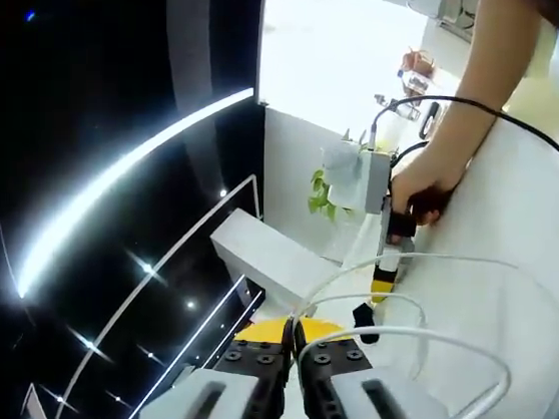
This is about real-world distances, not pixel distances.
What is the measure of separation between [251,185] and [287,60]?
2265mm

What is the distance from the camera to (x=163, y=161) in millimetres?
2179

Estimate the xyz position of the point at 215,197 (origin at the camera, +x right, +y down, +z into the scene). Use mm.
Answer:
(-995, -186, 3213)

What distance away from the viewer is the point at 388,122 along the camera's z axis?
1.896 m

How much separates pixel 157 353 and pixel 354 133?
534.9cm

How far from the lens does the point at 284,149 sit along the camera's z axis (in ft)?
10.055

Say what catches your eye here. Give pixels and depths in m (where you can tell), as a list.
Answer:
- white earphone cable (429,337)
- small green plant (321,193): 1.029 m
- black cable (533,129)
- white tabletop (519,229)

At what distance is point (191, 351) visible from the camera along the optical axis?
423.9 cm

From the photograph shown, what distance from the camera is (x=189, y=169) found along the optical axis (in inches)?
100.59

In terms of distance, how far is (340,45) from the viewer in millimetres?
1654

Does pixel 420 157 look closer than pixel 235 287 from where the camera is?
Yes

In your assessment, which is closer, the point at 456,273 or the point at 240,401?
the point at 240,401

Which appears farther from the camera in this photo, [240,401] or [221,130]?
[221,130]

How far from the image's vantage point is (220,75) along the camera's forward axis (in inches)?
84.80

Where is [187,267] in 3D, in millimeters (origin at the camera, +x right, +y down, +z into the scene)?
(-1596, 973, 3327)

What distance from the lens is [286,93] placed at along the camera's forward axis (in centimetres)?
245.7

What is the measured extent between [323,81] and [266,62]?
32.06 inches

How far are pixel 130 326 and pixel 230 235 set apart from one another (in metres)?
2.412
